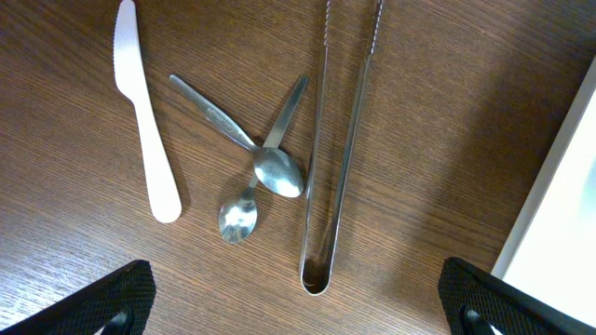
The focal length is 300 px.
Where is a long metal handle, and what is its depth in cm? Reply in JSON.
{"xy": [214, 113], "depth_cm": 23.0}
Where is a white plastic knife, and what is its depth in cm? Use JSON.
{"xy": [162, 190], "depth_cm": 22.5}
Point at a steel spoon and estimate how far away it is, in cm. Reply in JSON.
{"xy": [276, 168], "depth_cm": 22.1}
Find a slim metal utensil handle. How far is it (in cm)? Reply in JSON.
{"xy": [315, 288], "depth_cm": 23.1}
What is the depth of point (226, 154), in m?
0.23
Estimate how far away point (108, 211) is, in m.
0.23
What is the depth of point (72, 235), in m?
0.23
